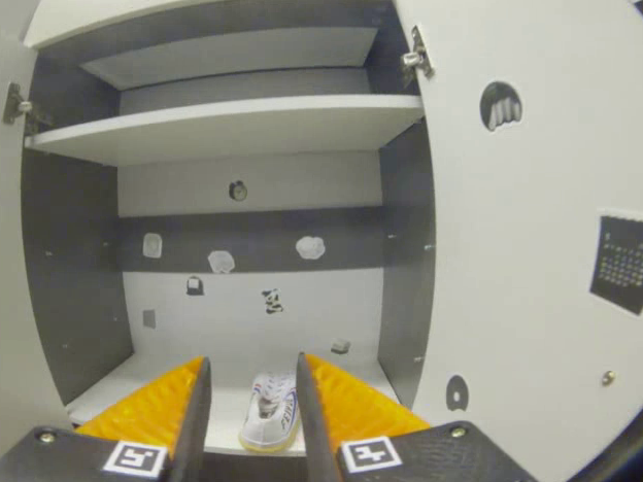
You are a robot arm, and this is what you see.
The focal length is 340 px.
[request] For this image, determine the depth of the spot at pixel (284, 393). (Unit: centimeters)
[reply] 48.0 centimeters
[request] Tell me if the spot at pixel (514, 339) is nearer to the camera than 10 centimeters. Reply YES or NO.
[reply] NO
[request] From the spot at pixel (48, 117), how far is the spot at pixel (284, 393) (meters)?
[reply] 0.608 meters
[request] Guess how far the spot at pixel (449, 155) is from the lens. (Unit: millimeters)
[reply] 279 millimeters
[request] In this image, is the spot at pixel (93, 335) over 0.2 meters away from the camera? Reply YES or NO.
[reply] YES
